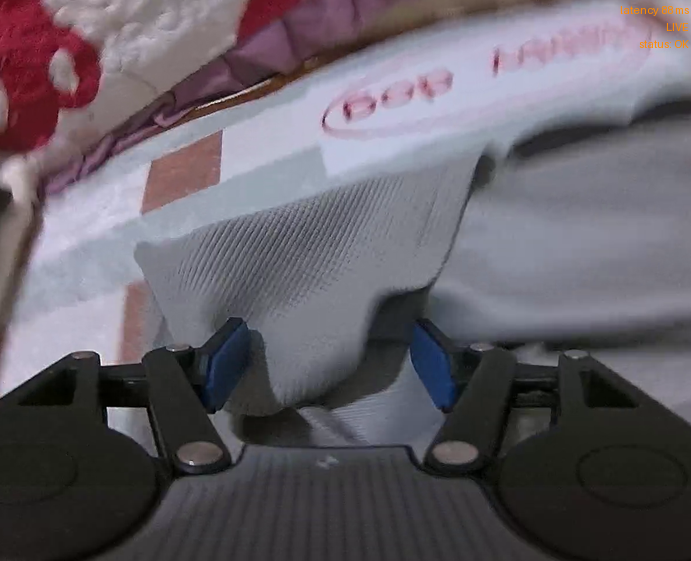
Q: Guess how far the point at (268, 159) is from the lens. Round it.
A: Approx. 12 inches
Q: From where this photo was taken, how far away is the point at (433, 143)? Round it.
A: Approx. 10 inches
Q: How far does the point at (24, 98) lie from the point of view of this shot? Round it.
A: Approx. 12 inches
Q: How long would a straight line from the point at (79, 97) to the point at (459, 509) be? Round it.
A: Approx. 16 inches
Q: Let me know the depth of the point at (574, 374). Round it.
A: Approx. 3 inches
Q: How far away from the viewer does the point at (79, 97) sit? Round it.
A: Approx. 12 inches
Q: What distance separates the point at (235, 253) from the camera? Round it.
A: Approx. 7 inches
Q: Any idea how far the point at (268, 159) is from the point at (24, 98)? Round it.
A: Approx. 10 inches
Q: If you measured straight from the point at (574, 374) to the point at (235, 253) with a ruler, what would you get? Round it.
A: Approx. 5 inches
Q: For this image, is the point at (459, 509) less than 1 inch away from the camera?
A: No
